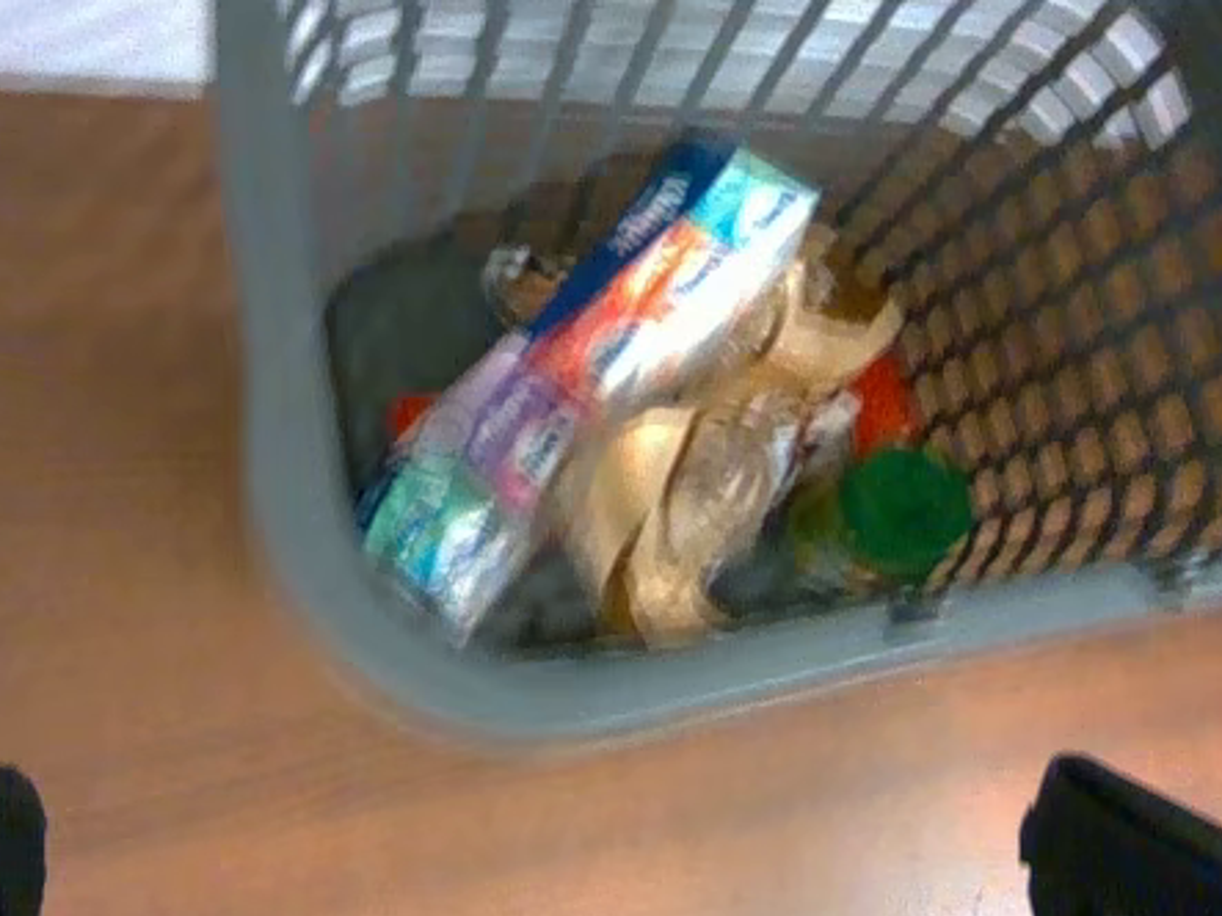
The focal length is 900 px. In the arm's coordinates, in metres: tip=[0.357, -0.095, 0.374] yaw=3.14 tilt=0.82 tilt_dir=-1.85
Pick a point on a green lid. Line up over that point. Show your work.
Green lid: at (900, 492)
Where the gripper would land: (351, 799)
Offset right in the image ≈ 0.261 m
Offset up in the image ≈ 0.155 m
Image right, in the arm's axes = (cos(yaw), sin(yaw)) = (cos(3.14), sin(3.14)) = (-1.000, 0.002)
Image up, in the arm's axes = (-sin(yaw), cos(yaw)) = (-0.002, -1.000)
Move = offset right * image right + offset up * image up = 0.261 * (-1.000, 0.002) + 0.155 * (-0.002, -1.000) = (-0.261, -0.154) m
New position = tip + move = (0.357, -0.095) + (-0.261, -0.154) = (0.096, -0.249) m
Distance to move = sqrt((-0.261)^2 + (-0.154)^2) = 0.303 m
Lined up to begin with (within 0.02 m)? 0.303 >= 0.02, so no
